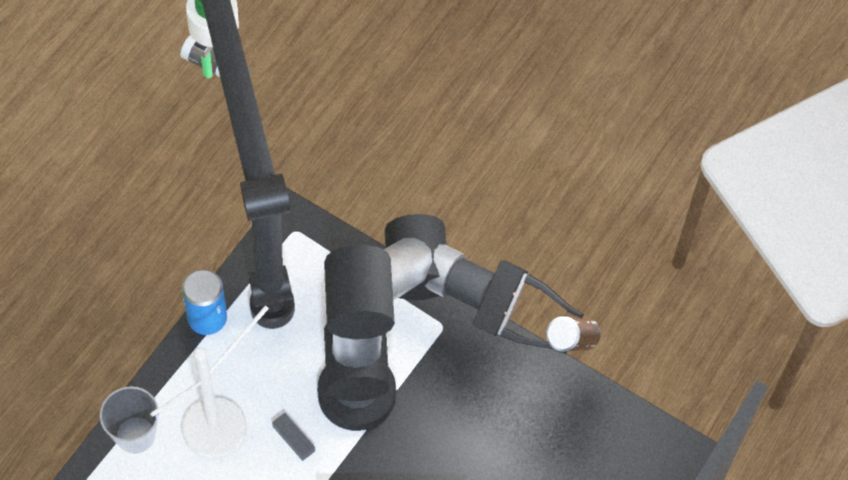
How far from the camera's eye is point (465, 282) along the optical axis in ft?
10.013

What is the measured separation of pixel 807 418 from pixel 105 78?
5.750 ft

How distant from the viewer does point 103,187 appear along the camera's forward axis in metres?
4.316

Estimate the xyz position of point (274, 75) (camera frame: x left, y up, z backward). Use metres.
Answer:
(0.345, 0.380, -4.462)

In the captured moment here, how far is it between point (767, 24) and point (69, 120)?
64.64 inches

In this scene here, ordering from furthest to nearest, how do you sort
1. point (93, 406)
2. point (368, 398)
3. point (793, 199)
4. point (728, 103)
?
point (728, 103)
point (93, 406)
point (793, 199)
point (368, 398)

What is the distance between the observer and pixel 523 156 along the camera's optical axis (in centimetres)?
438.1

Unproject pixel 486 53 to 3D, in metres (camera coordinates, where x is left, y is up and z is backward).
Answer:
(-0.146, 0.434, -4.504)

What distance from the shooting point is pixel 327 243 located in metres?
3.314

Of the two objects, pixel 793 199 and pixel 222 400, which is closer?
pixel 222 400

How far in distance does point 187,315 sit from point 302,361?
20.5 cm

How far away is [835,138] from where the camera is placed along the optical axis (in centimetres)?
388.9

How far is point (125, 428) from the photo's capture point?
3.006 meters

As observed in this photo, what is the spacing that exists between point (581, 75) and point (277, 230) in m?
1.733

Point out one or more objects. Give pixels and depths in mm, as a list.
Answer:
- can (204, 302): 3121 mm
- cup (130, 419): 3013 mm

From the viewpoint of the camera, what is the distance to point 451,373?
321.0cm

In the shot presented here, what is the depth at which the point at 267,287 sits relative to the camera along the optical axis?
10.214 feet

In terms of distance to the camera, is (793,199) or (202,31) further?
(793,199)
